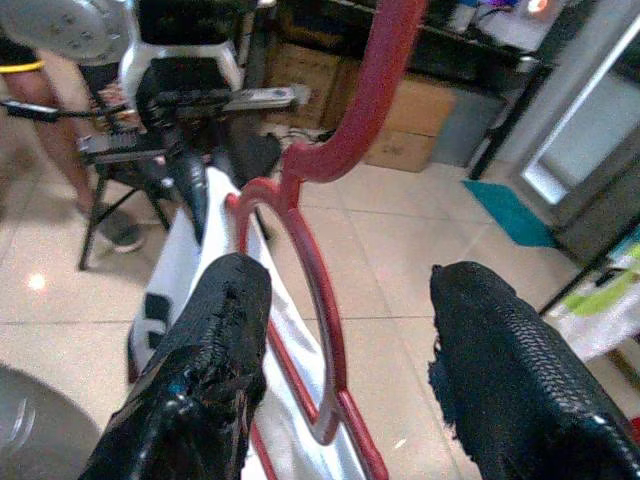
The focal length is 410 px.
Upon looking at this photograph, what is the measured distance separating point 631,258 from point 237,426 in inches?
48.14

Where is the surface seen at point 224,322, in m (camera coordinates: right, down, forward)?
(-0.017, 0.015, 0.070)

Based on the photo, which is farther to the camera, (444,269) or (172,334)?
(444,269)

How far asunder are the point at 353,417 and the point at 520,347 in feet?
0.332

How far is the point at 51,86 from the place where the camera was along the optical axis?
95.4cm

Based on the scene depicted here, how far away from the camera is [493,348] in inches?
2.77

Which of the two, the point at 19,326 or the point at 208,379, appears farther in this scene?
the point at 19,326

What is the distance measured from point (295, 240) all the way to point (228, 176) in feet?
0.318

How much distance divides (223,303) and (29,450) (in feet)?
0.960

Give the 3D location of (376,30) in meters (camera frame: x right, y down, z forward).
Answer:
(0.013, -0.046, 0.092)

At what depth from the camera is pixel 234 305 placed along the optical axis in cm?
7.5

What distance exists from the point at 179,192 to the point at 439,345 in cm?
16.8

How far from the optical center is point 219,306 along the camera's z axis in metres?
0.073

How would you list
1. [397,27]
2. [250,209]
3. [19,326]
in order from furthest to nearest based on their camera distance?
[19,326], [250,209], [397,27]

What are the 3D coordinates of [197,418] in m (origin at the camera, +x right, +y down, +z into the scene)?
(-0.018, 0.026, 0.057)

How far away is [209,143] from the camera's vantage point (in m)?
0.231

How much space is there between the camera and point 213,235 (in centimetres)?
19.8

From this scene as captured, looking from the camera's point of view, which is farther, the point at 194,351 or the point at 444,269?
the point at 444,269

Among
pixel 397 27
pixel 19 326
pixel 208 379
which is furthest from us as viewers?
pixel 19 326

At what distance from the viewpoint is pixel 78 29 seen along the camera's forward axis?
0.854 feet

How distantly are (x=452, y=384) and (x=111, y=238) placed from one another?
1225mm

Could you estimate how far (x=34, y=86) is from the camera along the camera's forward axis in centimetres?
92.6

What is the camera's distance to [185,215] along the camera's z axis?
23.9 cm
